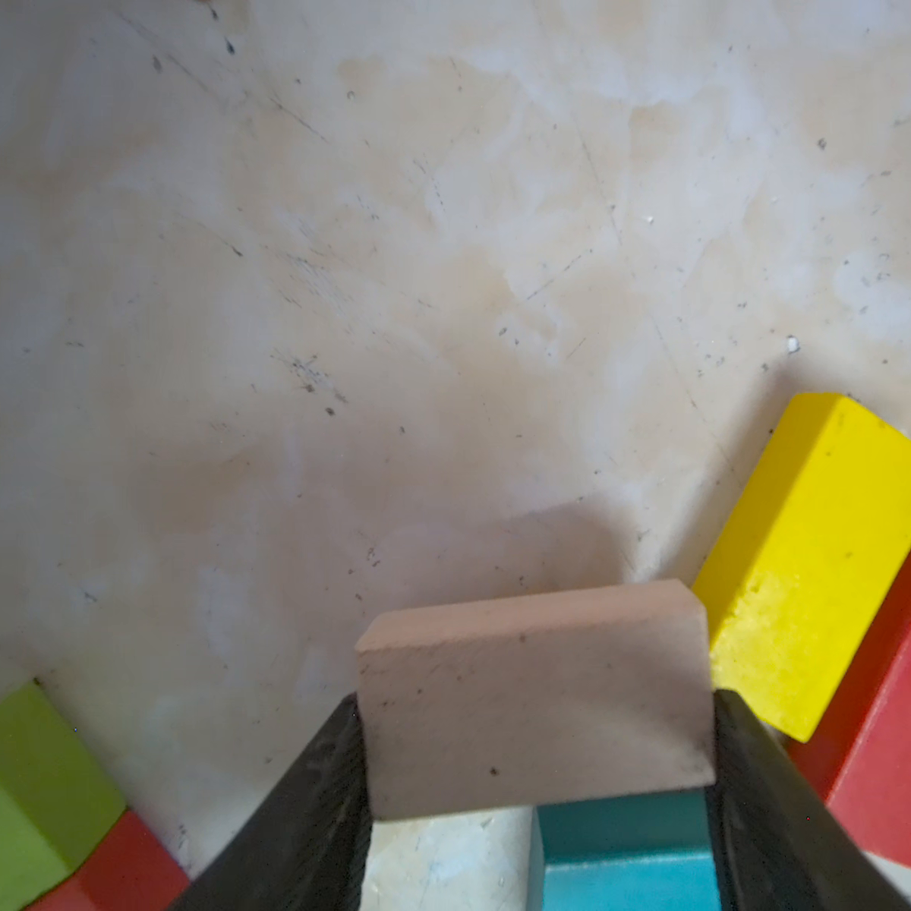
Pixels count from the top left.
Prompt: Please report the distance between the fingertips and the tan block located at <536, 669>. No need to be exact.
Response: The tan block located at <536, 669> is 2 centimetres away.

